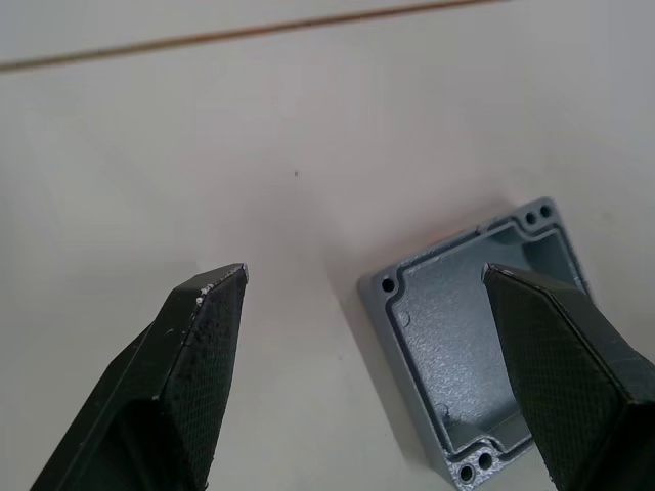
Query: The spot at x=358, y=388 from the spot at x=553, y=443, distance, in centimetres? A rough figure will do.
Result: about 7 centimetres
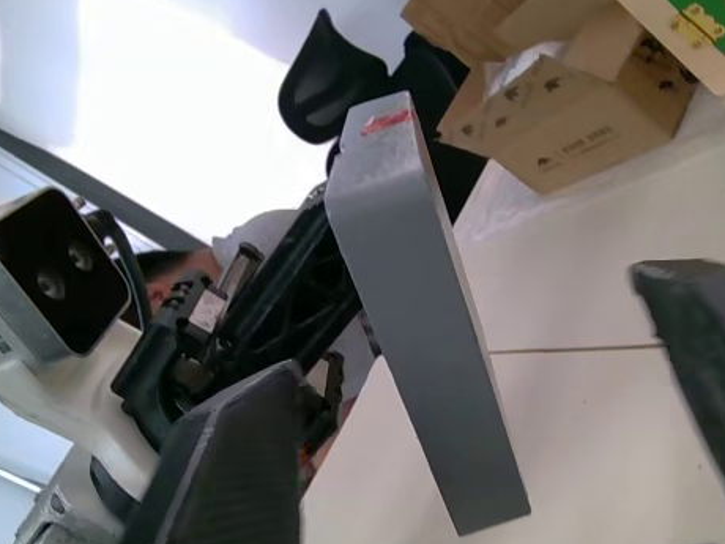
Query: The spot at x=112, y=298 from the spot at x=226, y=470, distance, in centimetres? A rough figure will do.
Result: about 12 centimetres
